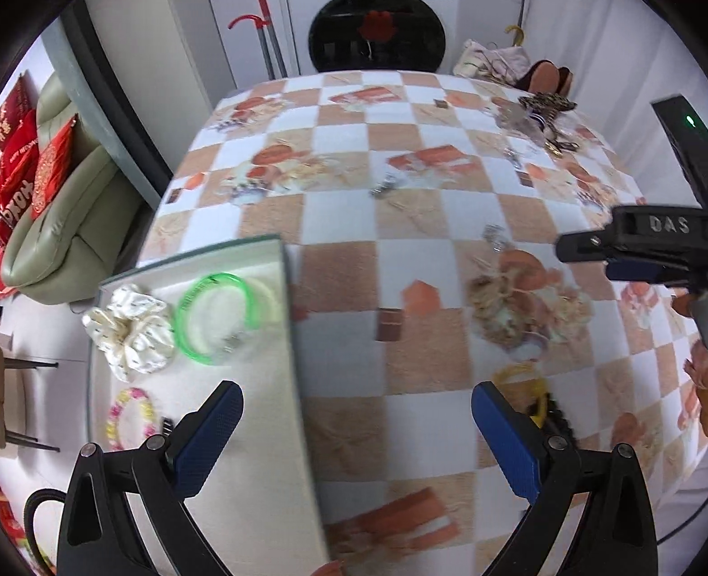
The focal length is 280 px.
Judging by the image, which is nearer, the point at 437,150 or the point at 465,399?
the point at 465,399

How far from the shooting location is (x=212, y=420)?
0.081 m

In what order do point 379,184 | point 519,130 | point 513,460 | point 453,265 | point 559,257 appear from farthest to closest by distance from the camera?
point 519,130 → point 379,184 → point 453,265 → point 559,257 → point 513,460

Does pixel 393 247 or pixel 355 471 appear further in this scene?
pixel 393 247

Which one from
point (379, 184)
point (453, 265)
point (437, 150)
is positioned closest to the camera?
point (453, 265)

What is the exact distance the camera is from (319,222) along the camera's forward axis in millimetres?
250

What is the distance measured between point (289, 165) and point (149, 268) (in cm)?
18.6

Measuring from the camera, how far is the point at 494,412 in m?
0.085

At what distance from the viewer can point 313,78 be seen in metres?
0.388

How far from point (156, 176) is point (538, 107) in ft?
3.744

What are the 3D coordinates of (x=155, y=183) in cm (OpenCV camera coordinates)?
(-73.1, -39.8, 78.4)

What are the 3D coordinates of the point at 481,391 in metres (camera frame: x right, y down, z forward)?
(0.052, 0.042, 0.099)

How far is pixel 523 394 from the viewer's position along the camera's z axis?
0.174 metres

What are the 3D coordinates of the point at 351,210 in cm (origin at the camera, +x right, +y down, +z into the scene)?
(-0.3, -7.3, 25.5)

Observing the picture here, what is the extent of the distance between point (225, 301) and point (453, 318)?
18.6 centimetres

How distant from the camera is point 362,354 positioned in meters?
0.197

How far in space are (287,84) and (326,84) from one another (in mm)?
77

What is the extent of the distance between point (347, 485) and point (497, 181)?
1.073 feet

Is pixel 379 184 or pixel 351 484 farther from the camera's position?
pixel 379 184

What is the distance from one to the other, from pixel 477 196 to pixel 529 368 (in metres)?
0.176

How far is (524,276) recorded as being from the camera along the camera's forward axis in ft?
0.713

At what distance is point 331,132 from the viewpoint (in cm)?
31.4

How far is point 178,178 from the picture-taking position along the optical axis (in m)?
0.301
